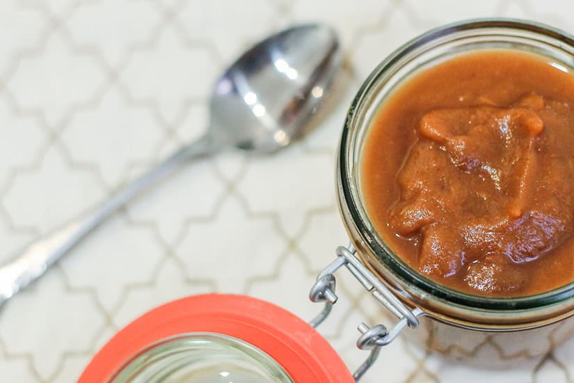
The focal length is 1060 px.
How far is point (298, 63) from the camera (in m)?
0.33
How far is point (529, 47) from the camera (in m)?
0.28
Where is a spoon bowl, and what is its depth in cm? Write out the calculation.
Pixel: (274, 89)
Edge pixels: (216, 143), (332, 30)
Size in pixels = √((332 - 216)² + (143 - 30)²) = 162 px
Real size ≈ 5.0 cm
Distance from the camera = focal length · real size / size in pixels = 1060 · 5.0 / 162 = 32.7 cm
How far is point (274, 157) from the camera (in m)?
0.33
